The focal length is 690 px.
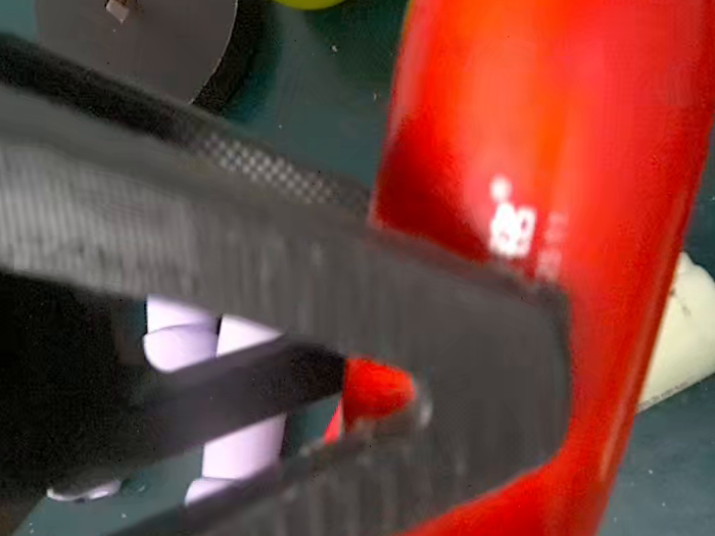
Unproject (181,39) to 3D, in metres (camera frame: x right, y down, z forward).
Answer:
(-0.103, -0.125, 0.431)

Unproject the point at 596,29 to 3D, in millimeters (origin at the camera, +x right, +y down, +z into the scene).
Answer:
(23, -21, 67)

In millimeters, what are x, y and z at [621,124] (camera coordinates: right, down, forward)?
(26, -13, 68)

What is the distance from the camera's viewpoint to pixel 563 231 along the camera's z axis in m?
0.068

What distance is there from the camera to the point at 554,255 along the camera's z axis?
6.9 cm

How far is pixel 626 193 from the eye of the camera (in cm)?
6.8

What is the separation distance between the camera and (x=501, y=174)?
0.227 feet

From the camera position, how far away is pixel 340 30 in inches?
15.46

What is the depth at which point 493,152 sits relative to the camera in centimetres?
6.9

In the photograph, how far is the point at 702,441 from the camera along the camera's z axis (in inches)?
9.50

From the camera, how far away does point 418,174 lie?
73mm

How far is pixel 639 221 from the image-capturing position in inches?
2.69
